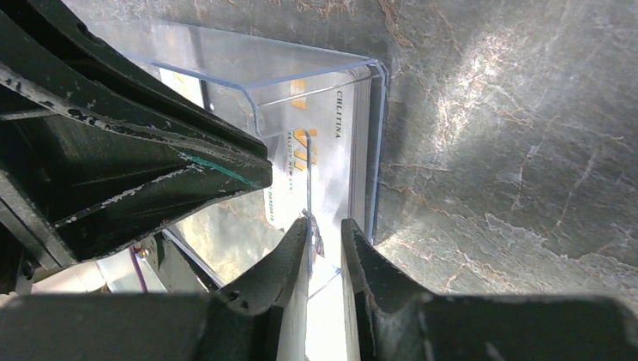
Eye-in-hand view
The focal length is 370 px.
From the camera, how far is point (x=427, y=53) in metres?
Around 0.12 meters.

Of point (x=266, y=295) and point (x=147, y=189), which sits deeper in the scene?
Point (x=147, y=189) is more distant.

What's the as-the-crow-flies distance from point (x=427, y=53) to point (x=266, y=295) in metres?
Estimated: 0.10 meters.

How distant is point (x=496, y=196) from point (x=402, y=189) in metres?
Around 0.04 meters, point to point.

